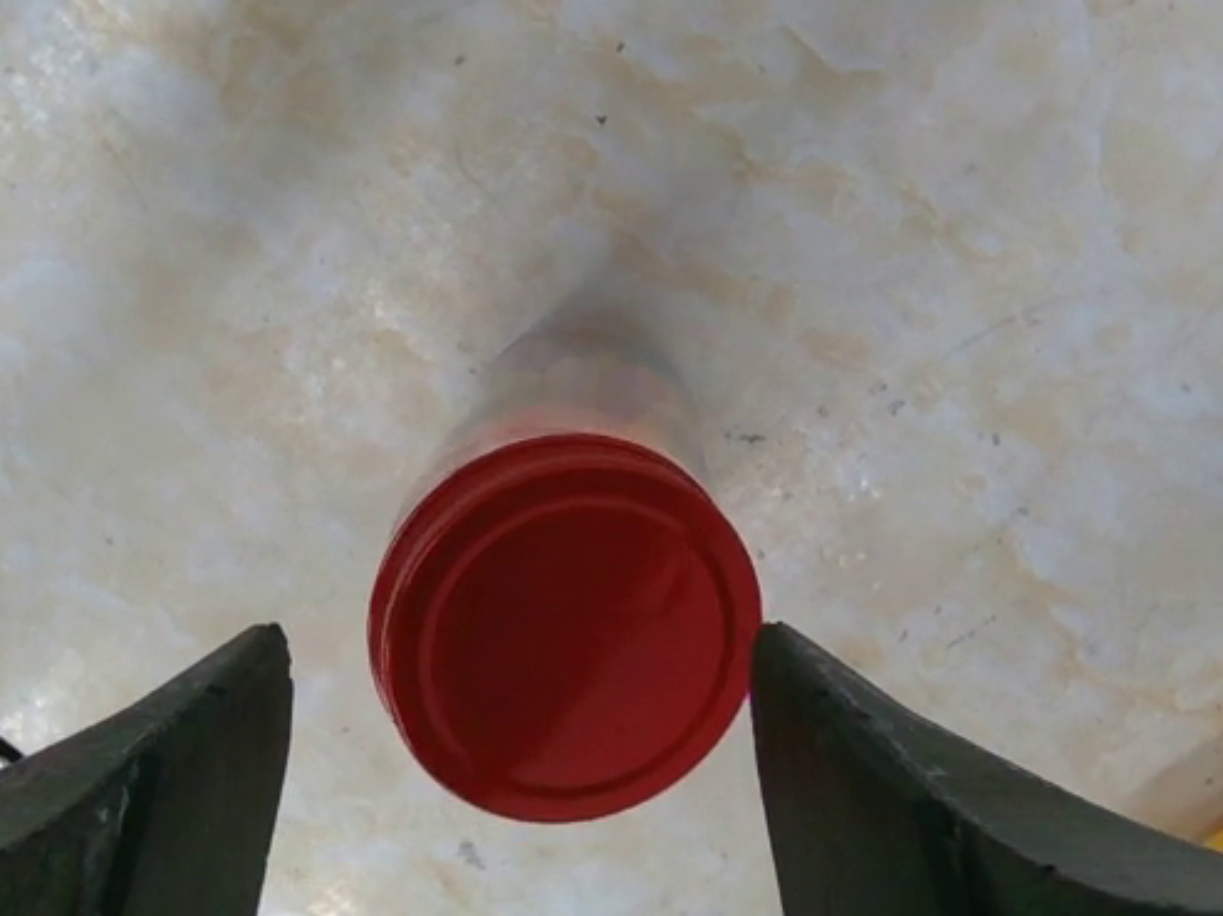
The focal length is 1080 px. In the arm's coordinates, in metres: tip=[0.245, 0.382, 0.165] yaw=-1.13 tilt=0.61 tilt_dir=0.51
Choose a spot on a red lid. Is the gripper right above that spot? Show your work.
Red lid: at (568, 625)
Spot straight below the gripper: (529, 597)
Gap right in the picture: about 0.005 m
Gap up in the picture: about -0.005 m
Picture right, in the arm's axes = (cos(yaw), sin(yaw)) = (cos(-1.13), sin(-1.13)) = (0.427, -0.904)
Picture up, in the arm's axes = (-sin(yaw), cos(yaw)) = (0.904, 0.427)
Move = gap right * picture right + gap up * picture up = 0.005 * (0.427, -0.904) + (-0.005) * (0.904, 0.427) = (-0.002, -0.007) m
Goal = tip + move = (0.245, 0.382) + (-0.002, -0.007) = (0.243, 0.375) m
Distance to move = sqrt((-0.002)^2 + (-0.007)^2) = 0.007 m
Lined up (within 0.02 m)? 0.007 < 0.02, so yes
